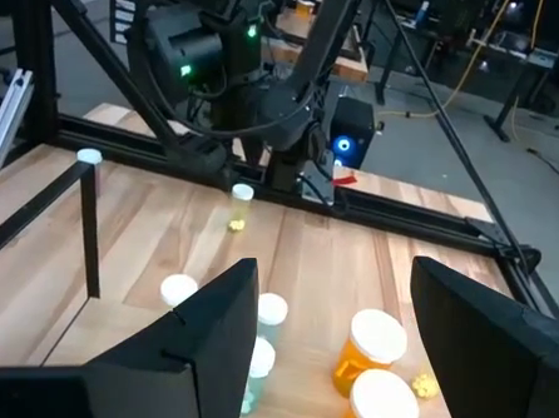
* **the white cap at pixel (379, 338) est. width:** 45 mm
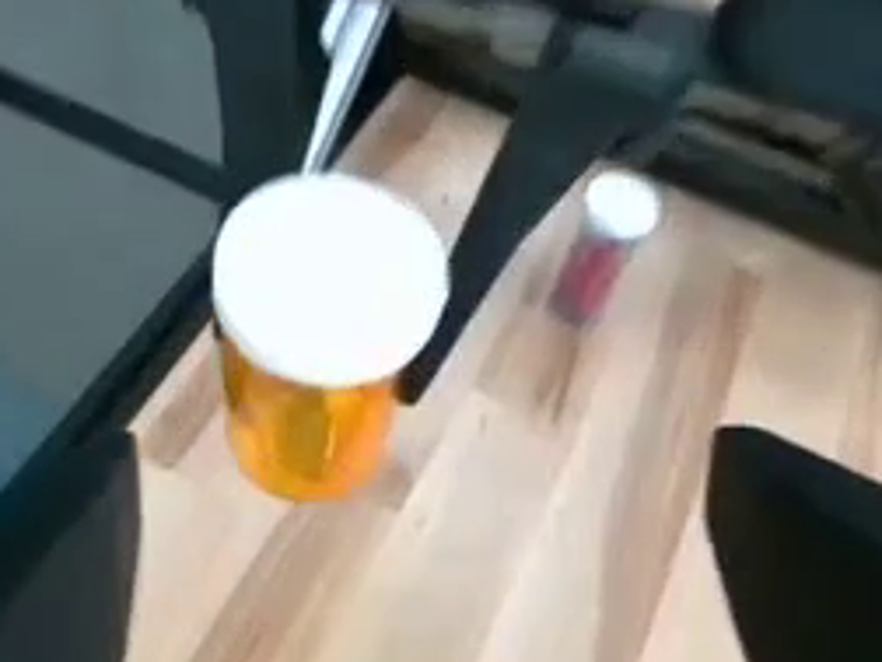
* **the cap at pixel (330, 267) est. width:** 43 mm
